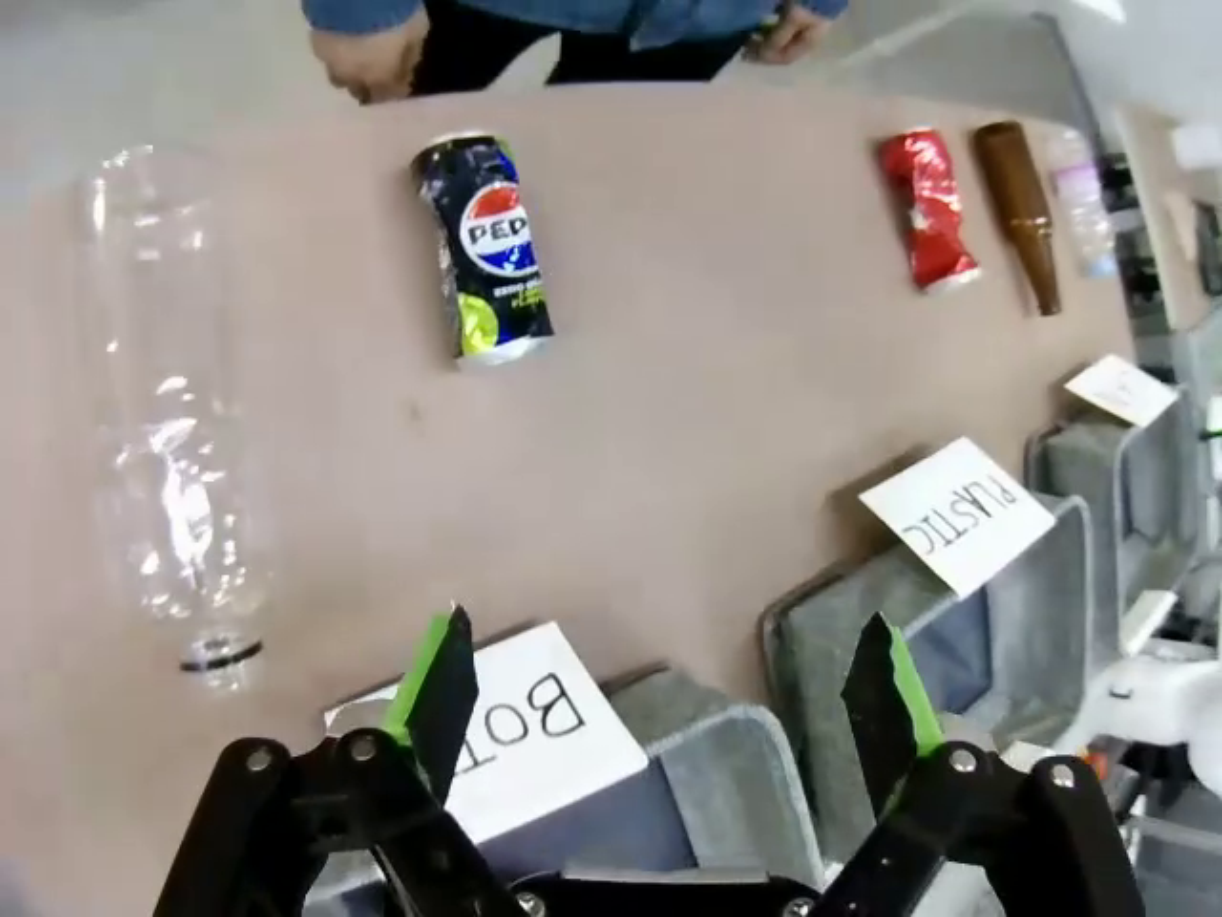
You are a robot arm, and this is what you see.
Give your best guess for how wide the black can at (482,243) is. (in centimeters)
4.5cm
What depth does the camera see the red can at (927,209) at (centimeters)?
47.1cm
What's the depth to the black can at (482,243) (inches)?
12.3in
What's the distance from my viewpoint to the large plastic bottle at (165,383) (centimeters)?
28.7cm
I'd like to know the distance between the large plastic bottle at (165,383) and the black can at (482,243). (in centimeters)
17.1cm
